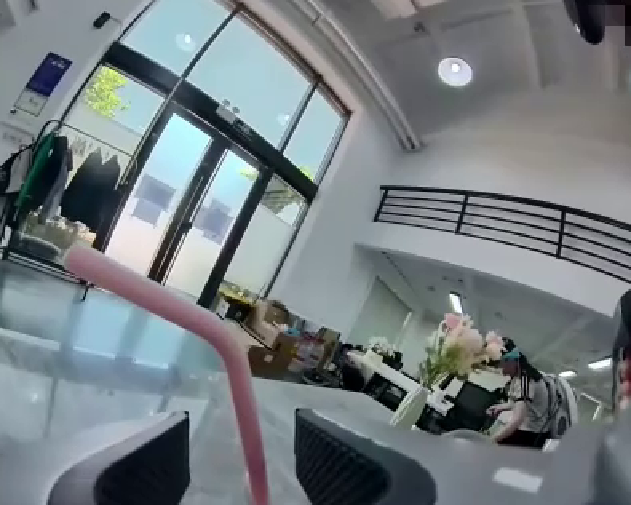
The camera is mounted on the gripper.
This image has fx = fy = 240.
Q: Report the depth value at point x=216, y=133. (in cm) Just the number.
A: 286.5
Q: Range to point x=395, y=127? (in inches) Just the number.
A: 186.9
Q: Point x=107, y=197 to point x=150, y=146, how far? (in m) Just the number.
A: 0.902
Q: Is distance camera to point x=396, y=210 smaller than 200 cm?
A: no
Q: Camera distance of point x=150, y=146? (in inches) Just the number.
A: 89.5
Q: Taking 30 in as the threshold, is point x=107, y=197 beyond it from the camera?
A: yes
